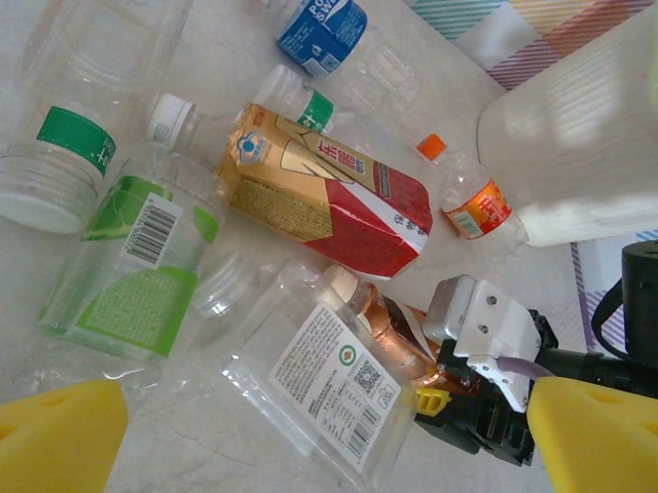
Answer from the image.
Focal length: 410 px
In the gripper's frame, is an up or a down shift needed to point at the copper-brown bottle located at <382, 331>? Down
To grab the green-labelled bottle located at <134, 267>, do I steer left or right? Left
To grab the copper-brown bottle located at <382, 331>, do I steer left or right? Right
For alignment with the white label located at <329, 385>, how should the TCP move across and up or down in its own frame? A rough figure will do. 3mm to the right and 103mm down
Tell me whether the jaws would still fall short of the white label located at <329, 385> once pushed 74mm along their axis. Yes
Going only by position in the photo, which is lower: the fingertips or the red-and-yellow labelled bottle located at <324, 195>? The fingertips
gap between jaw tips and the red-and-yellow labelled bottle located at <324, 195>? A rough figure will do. 154mm
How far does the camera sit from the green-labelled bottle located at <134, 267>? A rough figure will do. 175mm
